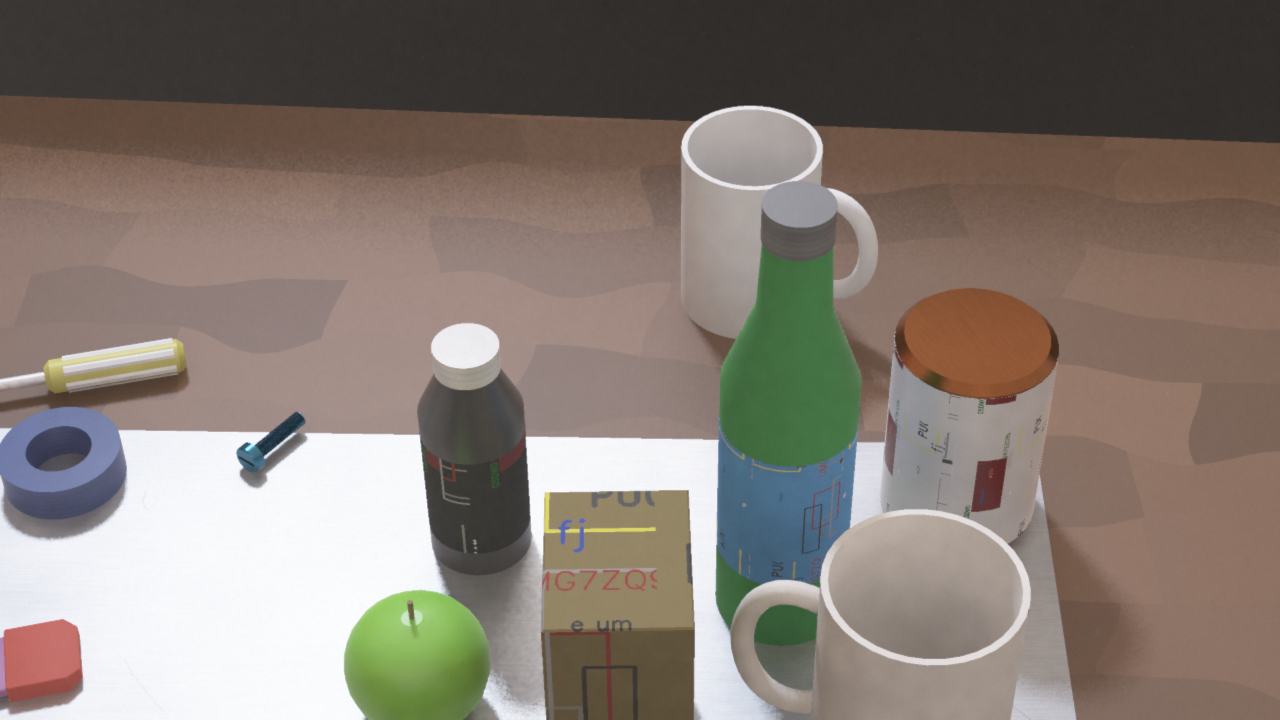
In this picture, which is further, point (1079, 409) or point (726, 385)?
point (1079, 409)

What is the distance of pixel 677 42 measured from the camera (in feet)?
4.798

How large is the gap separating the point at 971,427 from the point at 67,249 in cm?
53.4

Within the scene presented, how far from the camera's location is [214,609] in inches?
39.32

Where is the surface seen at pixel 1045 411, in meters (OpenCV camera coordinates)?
(0.184, 0.023, 0.976)

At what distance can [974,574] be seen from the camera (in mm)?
892

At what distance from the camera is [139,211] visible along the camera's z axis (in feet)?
4.017

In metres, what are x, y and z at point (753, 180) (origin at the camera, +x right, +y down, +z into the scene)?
(0.061, -0.096, 1.153)

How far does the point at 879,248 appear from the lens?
1.193m

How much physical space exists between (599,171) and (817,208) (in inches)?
16.43

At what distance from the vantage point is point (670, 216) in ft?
3.991

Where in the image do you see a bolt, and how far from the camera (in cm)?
(268,443), 106.6 cm

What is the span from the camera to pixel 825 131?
4.185 ft

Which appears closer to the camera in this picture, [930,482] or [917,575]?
[917,575]

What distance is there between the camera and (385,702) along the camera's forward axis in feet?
2.982

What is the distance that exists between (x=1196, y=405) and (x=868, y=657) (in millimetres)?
341

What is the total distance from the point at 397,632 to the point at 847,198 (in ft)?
1.103

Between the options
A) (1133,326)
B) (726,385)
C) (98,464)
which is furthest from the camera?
(1133,326)
